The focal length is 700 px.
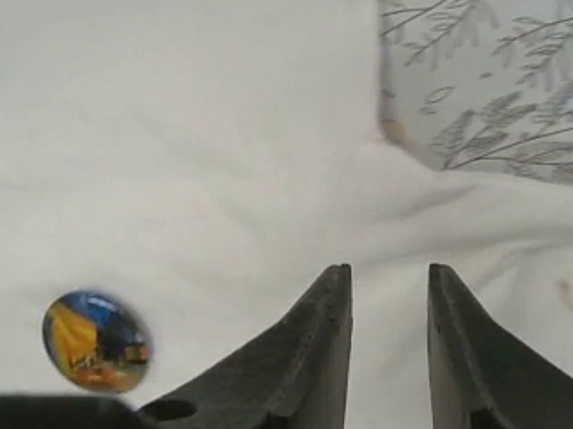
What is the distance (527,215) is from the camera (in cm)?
22.1

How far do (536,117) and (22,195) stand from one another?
18.9 cm

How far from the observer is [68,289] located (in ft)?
0.920

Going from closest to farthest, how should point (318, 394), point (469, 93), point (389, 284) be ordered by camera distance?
point (318, 394)
point (469, 93)
point (389, 284)

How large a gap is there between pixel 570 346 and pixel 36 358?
8.05 inches

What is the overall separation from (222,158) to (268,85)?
31mm

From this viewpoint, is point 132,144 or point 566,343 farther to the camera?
point 132,144

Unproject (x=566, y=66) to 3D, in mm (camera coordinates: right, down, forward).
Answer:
(87, -46, 206)

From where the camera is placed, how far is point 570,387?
0.260ft

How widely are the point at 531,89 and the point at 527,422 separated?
0.165 m

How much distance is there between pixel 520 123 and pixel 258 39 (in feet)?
0.298

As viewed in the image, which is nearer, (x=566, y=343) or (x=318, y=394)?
(x=318, y=394)

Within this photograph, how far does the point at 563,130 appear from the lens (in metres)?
0.211

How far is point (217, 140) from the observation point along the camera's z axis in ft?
0.813

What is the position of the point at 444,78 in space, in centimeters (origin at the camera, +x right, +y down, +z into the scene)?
(5.1, -4.4, 21.9)

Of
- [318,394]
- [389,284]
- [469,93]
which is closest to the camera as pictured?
[318,394]

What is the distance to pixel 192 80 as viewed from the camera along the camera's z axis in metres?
0.245

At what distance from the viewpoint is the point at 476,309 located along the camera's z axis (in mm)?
111

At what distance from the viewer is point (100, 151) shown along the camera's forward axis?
0.262m

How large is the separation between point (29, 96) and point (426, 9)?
14.6cm

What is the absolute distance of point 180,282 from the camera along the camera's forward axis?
0.265m

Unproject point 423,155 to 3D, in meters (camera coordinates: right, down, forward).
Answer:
(0.045, -0.020, 0.227)

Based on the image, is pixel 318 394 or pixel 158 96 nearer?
pixel 318 394
